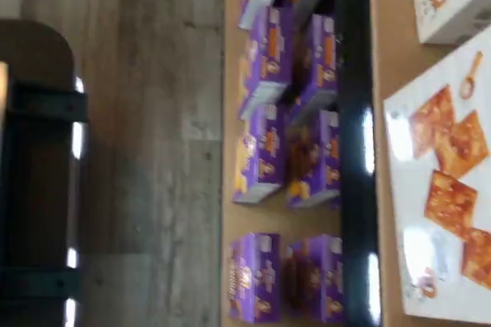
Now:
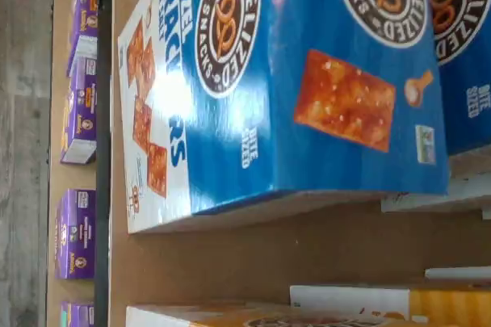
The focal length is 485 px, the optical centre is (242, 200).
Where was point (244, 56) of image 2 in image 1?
out of view
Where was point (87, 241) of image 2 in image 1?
[271, 285]
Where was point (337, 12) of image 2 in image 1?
out of view
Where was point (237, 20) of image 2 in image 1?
out of view
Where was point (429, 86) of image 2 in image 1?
out of view
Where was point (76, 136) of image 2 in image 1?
[258, 180]
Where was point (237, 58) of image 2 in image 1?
out of view
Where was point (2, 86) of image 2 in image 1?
[178, 131]
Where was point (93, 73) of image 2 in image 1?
[272, 118]
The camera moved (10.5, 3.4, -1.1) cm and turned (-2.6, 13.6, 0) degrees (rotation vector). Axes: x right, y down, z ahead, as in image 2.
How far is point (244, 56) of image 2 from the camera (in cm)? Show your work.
In image 1: out of view, so can't triangulate
Depth by eye ≈ 17.1 cm
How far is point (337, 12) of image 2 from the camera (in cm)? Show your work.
In image 1: out of view, so can't triangulate
Depth by eye ≈ 15.9 cm
